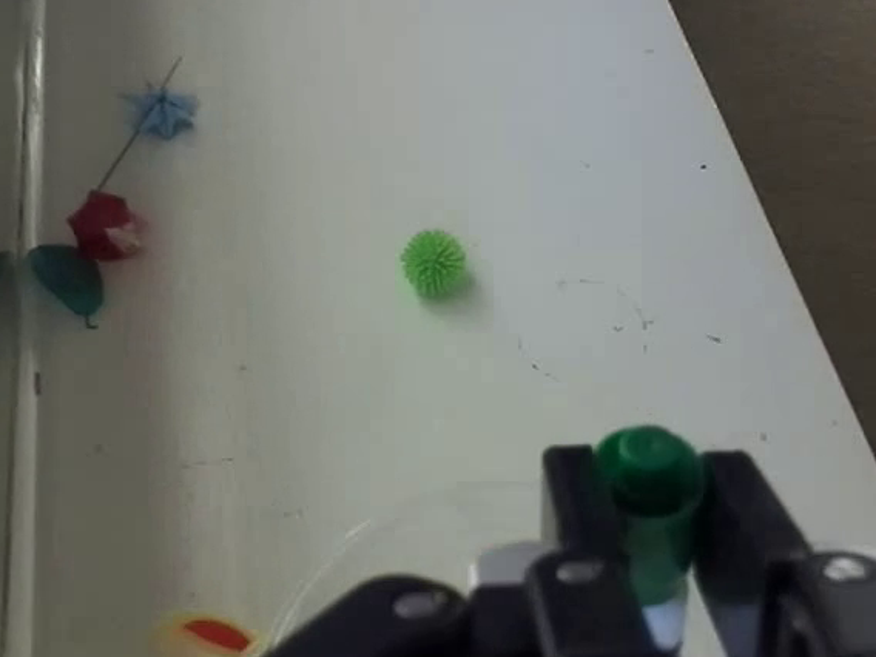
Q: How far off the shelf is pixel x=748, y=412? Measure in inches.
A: 0.0 in
